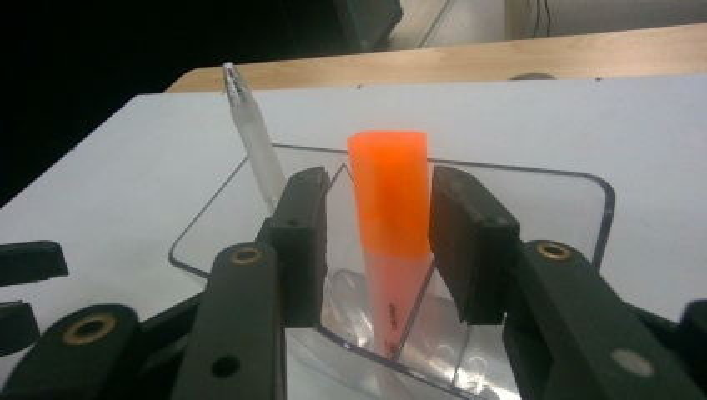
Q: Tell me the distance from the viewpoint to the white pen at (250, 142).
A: 14.2 centimeters.
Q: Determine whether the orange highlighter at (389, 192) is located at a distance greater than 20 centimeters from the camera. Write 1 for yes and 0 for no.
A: 0
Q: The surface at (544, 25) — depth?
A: 150.4 centimeters.
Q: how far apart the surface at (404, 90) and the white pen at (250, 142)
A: 22.6 centimeters.
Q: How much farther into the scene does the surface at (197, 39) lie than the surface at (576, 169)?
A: 80.5 centimeters.
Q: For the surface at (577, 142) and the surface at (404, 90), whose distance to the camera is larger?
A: The surface at (404, 90).
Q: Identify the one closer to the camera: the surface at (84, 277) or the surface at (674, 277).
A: The surface at (674, 277).
